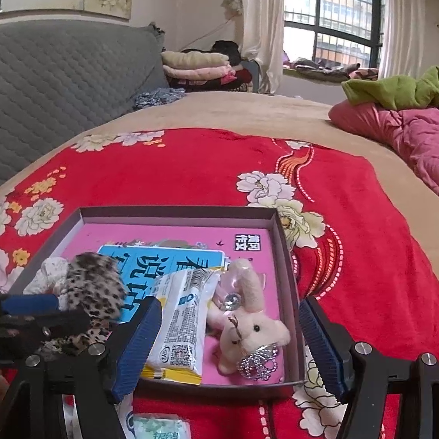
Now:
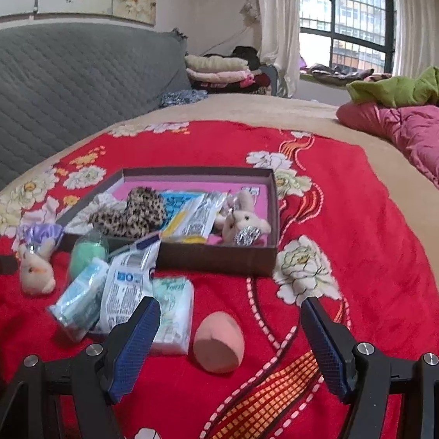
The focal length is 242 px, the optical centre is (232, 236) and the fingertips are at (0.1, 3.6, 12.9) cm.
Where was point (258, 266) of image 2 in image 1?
[274, 393]
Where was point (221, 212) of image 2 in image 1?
[215, 300]
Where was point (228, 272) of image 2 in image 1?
[234, 400]
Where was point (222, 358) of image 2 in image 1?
out of view
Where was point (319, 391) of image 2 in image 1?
out of view
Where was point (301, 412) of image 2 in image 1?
out of view
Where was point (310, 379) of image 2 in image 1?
out of view
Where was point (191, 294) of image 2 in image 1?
out of view
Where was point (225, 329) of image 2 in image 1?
out of view
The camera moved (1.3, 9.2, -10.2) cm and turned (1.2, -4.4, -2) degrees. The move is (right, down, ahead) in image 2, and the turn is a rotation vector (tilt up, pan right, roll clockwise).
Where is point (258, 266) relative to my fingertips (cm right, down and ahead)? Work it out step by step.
In image 1: (274, 393)
Lens distortion: too large to triangulate
Depth ≈ 24.8 cm
Right of the camera = (x - centre x) * depth / focal length = (258 - 232) * 24.8 / 242 = 2.7 cm
Down from the camera = (y - centre y) * depth / focal length = (266 - 236) * 24.8 / 242 = 3.1 cm
From the fingertips = (right, down, depth) - fingertips = (2.7, 3.1, 24.8) - (0.1, 3.6, 12.9) = (2.6, -0.5, 11.9) cm
Between the fingers? no
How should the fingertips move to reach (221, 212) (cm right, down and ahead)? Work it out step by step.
In image 1: (215, 300)
Lens distortion: small
With the camera's turn undone = (215, 300) rotated by (-1.2, 4.4, 2) degrees = (231, 305)
Shift in y = 305 - 212 = 93 px
Pixels from centre = 305 - 236 = 69 px
Depth = (focal length * move down - pixels from centre * move ahead) / shift = (242 * 9.2 - 69 * (-10.2)) / 93 = (2226.4 - (-703.8)) / 93 = 2930.2 / 93 = 31.5 cm
Right of the camera = (x - centre x) * depth / focal length = (221 - 232) * 31.5 / 242 = -1.4 cm
Down from the camera = (y - centre y) * depth / focal length = (212 - 236) * 31.5 / 242 = -3.1 cm
From the fingertips = (right, down, depth) - fingertips = (-1.4, -3.1, 31.5) - (0.1, 3.6, 12.9) = (-1.5, -6.7, 18.6) cm
Between the fingers? no
